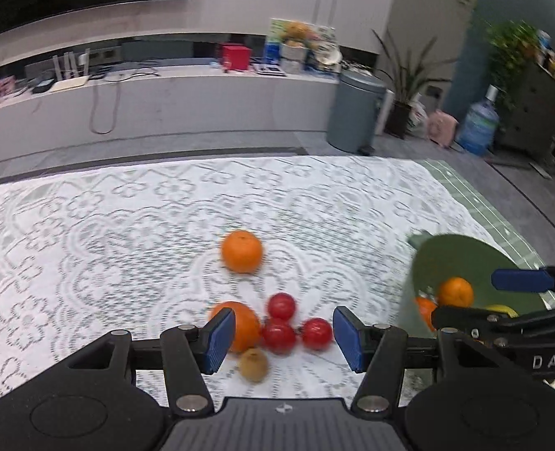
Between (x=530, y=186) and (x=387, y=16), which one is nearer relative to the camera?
(x=387, y=16)

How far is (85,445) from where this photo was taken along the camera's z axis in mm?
38

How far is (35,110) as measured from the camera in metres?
1.065

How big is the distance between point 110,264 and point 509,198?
2.108m

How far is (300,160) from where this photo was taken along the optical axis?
548 mm

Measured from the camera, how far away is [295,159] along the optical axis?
0.546 meters

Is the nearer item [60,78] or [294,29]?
[60,78]

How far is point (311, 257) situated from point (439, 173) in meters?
0.436

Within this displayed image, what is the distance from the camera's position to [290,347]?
25.7 cm

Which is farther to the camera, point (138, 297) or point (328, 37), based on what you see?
point (328, 37)

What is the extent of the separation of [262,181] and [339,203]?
122mm

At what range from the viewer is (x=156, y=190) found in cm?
42.5

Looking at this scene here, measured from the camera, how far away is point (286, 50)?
1465 millimetres

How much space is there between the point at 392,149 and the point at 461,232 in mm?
1359

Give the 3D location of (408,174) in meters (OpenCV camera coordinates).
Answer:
(0.264, -0.105, 0.579)

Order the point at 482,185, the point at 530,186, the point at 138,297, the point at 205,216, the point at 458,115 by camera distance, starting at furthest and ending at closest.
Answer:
the point at 458,115, the point at 530,186, the point at 482,185, the point at 205,216, the point at 138,297

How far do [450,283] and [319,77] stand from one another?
4.877 feet

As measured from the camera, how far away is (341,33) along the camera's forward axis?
1.552 m

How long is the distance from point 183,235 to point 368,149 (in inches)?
53.59

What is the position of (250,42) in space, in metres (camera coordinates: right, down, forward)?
(-0.153, -1.027, 1.503)

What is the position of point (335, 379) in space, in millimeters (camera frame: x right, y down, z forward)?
(52, 139, 251)

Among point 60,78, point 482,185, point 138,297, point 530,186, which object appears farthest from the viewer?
point 530,186

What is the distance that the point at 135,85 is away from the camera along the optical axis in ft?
3.967
